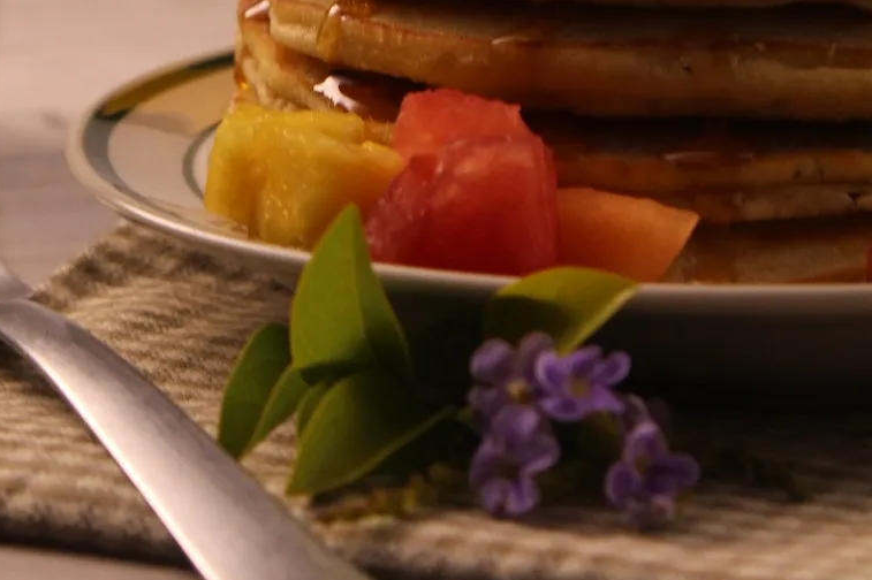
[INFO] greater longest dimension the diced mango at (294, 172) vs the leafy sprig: the leafy sprig
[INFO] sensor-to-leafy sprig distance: 75.7 centimetres
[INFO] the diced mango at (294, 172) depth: 79.6 centimetres
